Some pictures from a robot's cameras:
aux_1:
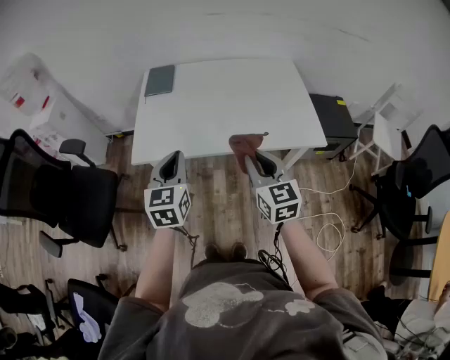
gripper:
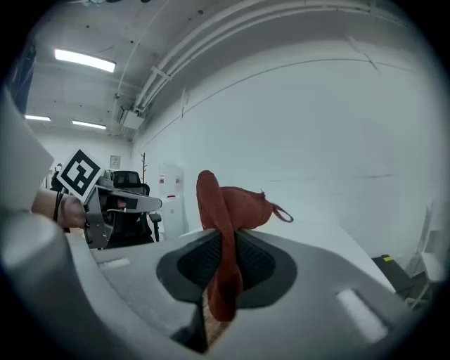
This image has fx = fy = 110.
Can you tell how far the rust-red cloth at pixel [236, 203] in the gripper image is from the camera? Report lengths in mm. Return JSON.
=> {"result_mm": 116}
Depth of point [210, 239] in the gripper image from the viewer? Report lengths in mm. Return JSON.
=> {"result_mm": 84}
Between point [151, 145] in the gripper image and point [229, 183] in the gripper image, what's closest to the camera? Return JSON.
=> {"result": "point [229, 183] in the gripper image"}
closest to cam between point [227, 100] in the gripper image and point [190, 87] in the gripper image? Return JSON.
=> {"result": "point [227, 100] in the gripper image"}
